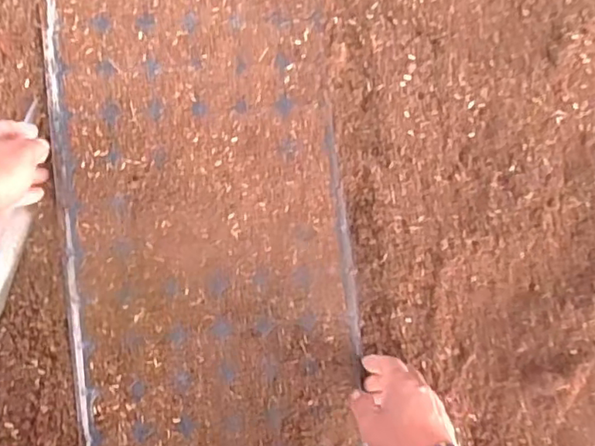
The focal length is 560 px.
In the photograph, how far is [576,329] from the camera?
61.7 cm

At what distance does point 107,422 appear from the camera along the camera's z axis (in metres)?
0.480

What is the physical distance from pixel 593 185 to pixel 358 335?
29.3 cm

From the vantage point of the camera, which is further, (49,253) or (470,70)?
(470,70)

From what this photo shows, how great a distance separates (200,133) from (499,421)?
420mm

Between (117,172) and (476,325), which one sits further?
(476,325)

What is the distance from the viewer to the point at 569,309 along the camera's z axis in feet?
2.032

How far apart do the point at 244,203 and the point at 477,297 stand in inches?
10.17

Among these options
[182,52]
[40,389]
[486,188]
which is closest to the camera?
[40,389]

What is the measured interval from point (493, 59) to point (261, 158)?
266 millimetres

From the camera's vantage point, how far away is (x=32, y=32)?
20.46 inches

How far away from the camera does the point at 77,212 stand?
496 mm

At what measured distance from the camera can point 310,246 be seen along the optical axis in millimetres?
569

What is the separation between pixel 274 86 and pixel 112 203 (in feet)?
0.658

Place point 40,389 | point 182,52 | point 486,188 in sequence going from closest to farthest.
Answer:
point 40,389 < point 182,52 < point 486,188

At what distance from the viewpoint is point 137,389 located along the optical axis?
1.614 feet

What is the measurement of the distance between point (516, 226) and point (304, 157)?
9.08 inches

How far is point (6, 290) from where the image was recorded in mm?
490

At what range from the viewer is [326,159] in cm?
58.4

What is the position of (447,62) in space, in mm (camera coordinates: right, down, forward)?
(146, -161, 629)

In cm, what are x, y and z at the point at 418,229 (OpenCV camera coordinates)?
(11.8, 1.0, 59.9)

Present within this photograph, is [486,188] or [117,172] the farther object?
[486,188]

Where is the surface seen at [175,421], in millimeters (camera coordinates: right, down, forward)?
(-115, 187, 499)
